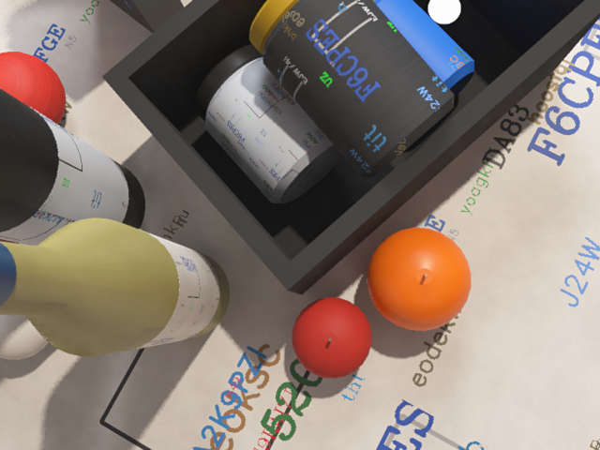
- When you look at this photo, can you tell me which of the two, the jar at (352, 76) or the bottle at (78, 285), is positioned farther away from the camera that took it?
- Probably the jar.
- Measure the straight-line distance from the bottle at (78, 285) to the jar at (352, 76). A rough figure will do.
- My estimate is 20 cm.
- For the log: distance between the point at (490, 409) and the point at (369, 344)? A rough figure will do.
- Close to 12 cm.
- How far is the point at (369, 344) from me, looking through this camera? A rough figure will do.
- Estimated at 44 cm.
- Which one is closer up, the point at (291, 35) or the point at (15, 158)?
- The point at (15, 158).
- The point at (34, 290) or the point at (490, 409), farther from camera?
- I'd go with the point at (490, 409).
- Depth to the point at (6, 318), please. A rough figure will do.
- About 45 cm from the camera.
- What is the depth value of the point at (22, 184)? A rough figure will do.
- It's about 33 cm away.
